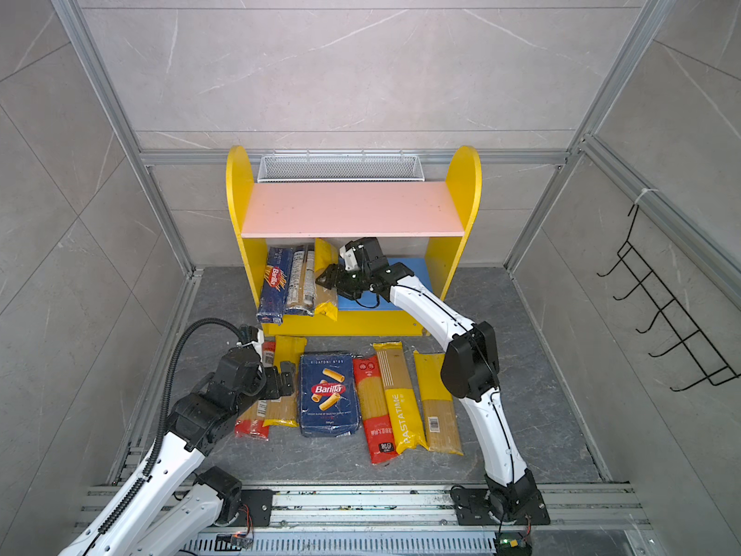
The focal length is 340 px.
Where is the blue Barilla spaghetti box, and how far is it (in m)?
(273, 295), 0.914 m
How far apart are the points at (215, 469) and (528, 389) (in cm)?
82.6
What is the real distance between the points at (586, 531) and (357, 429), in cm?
52.5
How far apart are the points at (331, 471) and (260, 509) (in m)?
0.177
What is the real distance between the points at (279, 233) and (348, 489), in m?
0.606
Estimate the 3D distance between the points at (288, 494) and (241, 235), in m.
0.600
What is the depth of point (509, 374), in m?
0.968
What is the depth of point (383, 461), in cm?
80.4
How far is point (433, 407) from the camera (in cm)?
88.1
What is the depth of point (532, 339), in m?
1.044
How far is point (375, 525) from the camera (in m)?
0.740
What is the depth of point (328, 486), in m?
0.794
